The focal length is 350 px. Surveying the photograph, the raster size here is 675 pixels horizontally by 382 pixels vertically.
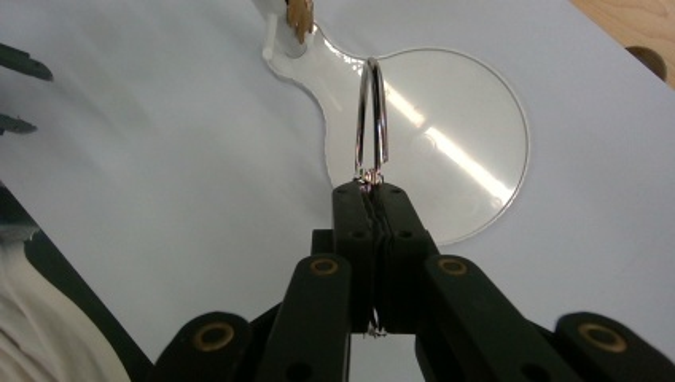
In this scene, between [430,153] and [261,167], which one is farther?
[261,167]

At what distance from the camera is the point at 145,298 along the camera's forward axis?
1.119 ft

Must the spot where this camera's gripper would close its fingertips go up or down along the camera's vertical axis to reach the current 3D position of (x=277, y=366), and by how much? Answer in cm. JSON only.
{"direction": "down", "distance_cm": 1.9}

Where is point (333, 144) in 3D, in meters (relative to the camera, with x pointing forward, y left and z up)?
(0.306, 0.003, 0.041)

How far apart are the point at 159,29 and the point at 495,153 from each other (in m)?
0.340

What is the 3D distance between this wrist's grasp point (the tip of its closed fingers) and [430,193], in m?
0.196

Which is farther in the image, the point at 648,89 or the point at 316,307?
the point at 648,89

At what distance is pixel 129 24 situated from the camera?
1.139 ft

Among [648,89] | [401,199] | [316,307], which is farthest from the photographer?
[648,89]

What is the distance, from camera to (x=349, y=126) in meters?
0.307

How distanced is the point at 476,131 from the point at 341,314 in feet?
0.890

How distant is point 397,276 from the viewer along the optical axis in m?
0.083

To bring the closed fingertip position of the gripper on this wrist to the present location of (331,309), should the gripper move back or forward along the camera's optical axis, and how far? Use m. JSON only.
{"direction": "back", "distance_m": 0.051}

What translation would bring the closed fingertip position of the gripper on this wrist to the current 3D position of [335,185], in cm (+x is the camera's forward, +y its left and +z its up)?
(19.1, 1.0, 1.1)

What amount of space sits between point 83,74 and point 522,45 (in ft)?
1.393

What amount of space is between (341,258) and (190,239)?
296 millimetres

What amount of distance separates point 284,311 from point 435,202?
0.822 feet

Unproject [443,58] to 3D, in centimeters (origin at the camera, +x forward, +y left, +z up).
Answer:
(30.0, -9.3, 11.5)

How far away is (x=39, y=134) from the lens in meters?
0.361

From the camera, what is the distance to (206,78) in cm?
33.5

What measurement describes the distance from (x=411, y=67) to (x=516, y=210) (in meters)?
0.153

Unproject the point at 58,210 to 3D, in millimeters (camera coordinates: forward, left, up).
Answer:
(357, 290, -21)

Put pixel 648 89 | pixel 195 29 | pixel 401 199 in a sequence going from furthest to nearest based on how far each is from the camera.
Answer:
pixel 195 29
pixel 648 89
pixel 401 199

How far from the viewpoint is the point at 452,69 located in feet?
0.980

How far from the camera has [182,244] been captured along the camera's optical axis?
336 mm

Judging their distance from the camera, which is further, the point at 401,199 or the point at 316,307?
the point at 401,199

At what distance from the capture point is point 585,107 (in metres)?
0.287
